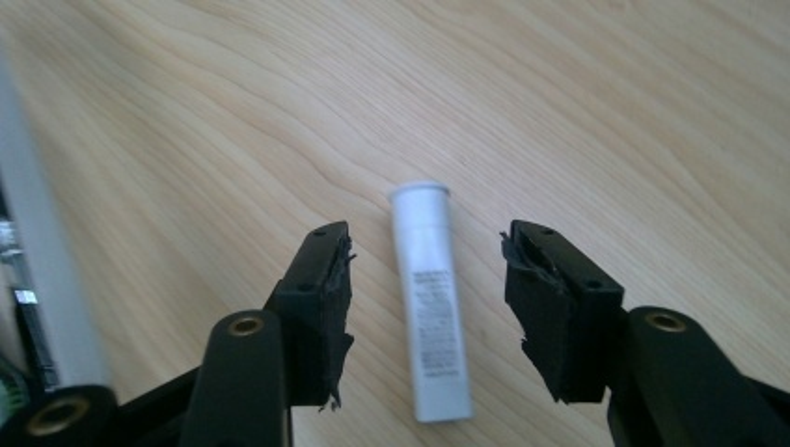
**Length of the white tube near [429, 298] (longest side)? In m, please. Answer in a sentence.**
Lengthwise, the white tube near [429, 298] comes in at around 0.086 m.

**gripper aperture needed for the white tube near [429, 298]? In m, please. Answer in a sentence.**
The white tube near [429, 298] is approximately 0.019 m in width.

